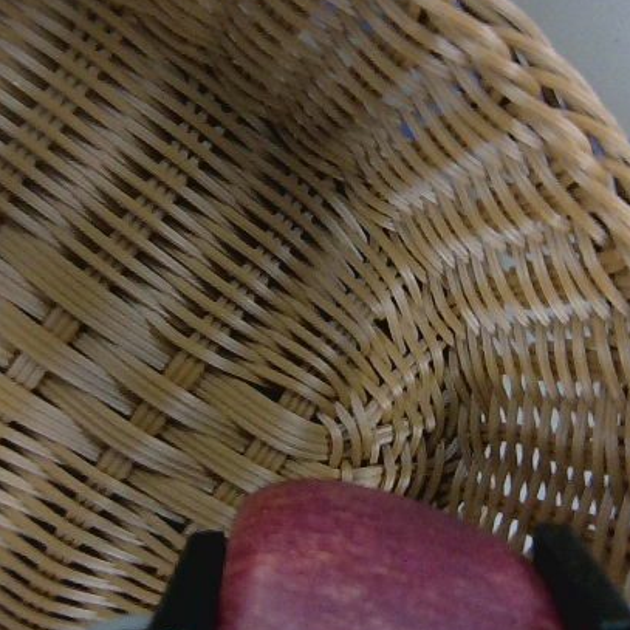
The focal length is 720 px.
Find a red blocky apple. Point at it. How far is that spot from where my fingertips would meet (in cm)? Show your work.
Where the fingertips would meet: pixel (376, 561), depth ≈ 16.0 cm
Red blocky apple: pixel (353, 579), depth ≈ 13.1 cm
Ahead = object depth - fingertip depth = 13.1 - 16.0 = -2.9 cm
Right of the fingertips ≈ -0.6 cm
Down from the fingertips ≈ -0.7 cm
Straight-line distance = sqrt(ahead^2 + right^2 + down^2) = sqrt((-2.9)^2 + (-0.6)^2 + (-0.7)^2) = 3.0 cm
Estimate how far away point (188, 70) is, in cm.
19.6
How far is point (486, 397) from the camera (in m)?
0.209
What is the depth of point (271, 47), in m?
0.179
